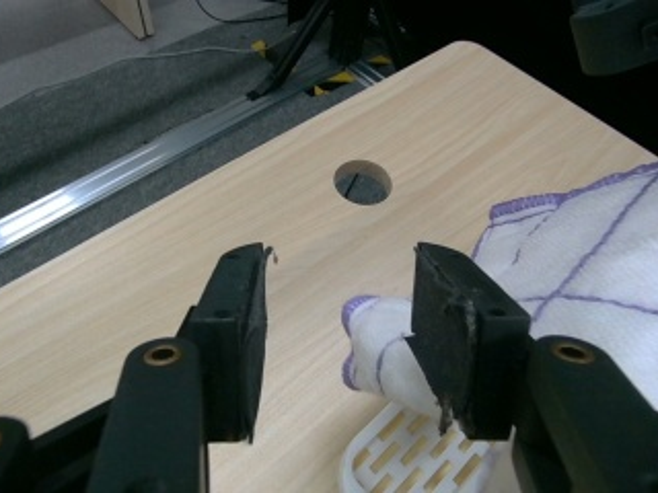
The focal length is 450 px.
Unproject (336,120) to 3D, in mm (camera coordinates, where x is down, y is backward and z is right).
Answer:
(-118, -418, 6)

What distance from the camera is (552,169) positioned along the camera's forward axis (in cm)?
41.5

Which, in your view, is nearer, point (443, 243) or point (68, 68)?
point (443, 243)

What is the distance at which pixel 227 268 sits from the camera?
0.298 feet

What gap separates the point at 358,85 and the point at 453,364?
1.408m

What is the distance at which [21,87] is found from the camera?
48.56 inches

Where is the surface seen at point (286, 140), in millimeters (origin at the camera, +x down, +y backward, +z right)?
(-94, -396, -38)

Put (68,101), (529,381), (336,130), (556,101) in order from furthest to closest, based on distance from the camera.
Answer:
(68,101)
(556,101)
(336,130)
(529,381)

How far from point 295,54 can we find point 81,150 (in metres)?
0.646

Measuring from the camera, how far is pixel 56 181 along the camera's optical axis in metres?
1.074

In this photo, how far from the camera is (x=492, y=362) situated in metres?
0.074

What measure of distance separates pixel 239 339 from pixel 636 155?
19.16 inches

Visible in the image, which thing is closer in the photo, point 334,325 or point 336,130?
point 334,325

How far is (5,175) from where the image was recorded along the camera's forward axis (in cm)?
106.2

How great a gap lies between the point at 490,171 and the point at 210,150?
37.01 inches

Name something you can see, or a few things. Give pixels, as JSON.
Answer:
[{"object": "cloth", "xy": [611, 255]}]

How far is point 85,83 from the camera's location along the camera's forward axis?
127.1 cm

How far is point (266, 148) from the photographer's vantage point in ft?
1.275
